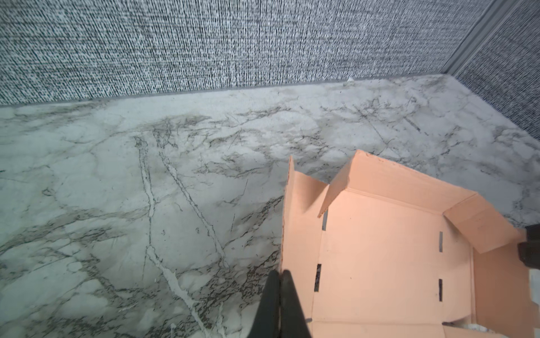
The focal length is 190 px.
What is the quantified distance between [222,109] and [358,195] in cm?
25.2

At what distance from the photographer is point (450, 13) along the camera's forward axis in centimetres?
44.9

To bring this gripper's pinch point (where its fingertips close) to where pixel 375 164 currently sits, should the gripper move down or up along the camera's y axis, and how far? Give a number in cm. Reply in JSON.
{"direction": "up", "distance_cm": 5.8}

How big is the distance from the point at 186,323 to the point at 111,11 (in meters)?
0.375

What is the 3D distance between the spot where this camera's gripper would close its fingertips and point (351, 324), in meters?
0.106

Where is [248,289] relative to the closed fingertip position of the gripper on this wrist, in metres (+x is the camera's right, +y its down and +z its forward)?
(-0.029, 0.056, 0.092)

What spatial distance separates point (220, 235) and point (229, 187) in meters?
0.057

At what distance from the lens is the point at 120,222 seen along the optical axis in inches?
7.94

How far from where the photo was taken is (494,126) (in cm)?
42.3

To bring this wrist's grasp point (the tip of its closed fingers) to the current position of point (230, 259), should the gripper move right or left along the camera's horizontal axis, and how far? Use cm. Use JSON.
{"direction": "left", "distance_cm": 4.9}

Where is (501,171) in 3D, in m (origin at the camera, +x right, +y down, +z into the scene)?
(0.408, -0.004, 0.343)

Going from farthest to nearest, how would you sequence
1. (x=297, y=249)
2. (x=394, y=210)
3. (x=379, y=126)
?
(x=379, y=126) → (x=394, y=210) → (x=297, y=249)

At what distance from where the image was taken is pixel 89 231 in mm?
193

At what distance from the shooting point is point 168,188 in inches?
9.06

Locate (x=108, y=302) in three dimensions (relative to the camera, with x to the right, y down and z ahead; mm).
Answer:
(-149, 105, 165)

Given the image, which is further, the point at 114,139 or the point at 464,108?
the point at 464,108

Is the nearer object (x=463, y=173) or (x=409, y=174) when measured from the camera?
(x=409, y=174)

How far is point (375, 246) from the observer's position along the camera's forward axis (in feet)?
0.568

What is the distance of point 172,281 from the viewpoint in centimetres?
18.0

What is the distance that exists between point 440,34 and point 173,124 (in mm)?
667

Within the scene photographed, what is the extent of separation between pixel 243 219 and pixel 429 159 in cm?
33.4

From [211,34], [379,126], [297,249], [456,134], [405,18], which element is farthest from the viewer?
[405,18]

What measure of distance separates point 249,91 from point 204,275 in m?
0.297

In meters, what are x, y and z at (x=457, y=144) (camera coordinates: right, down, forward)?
(0.349, -0.054, 0.367)

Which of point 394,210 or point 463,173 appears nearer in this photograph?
point 394,210

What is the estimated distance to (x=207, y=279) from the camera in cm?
18.5

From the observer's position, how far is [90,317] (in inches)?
6.24
